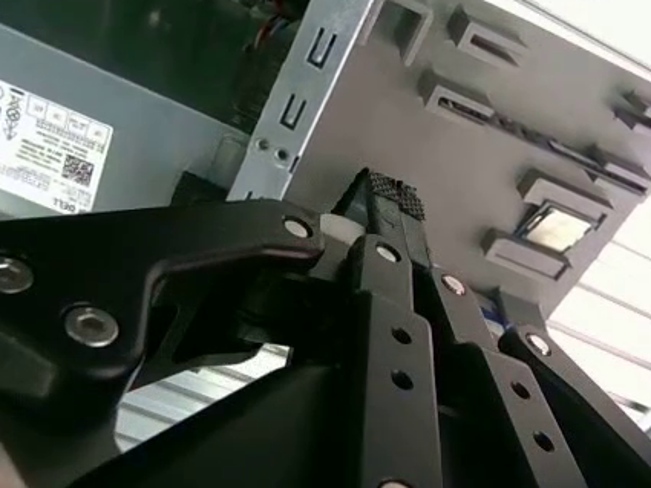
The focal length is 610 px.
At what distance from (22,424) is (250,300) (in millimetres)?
45

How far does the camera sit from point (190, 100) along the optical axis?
21.0cm

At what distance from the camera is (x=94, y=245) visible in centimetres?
8.7

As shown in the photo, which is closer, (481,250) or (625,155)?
(625,155)

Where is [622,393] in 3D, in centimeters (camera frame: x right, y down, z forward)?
(23.7, 12.0, 47.6)

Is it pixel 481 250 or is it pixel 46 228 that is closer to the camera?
pixel 46 228

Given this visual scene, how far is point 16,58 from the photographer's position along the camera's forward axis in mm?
200

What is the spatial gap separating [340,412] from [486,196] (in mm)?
320

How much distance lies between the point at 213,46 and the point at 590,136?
0.748ft

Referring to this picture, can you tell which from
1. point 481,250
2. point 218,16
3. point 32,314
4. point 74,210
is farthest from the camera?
point 481,250

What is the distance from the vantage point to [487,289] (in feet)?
1.377

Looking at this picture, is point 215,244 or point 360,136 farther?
point 360,136

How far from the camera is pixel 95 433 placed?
0.075 m

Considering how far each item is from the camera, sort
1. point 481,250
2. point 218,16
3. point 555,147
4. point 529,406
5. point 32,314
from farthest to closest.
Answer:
point 481,250
point 555,147
point 218,16
point 529,406
point 32,314

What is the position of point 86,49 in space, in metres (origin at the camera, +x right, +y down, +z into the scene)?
(-0.080, -0.066, 0.205)

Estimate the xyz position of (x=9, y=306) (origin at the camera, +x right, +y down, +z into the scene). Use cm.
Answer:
(-3.7, 0.7, 7.1)

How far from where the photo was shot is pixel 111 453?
7.4cm

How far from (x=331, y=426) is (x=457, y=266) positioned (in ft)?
1.116

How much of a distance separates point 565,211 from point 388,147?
11.7 cm

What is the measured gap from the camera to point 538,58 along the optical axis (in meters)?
0.334

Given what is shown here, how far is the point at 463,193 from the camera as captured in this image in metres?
0.382

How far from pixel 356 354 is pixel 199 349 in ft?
0.104

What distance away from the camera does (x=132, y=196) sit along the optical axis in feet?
0.738
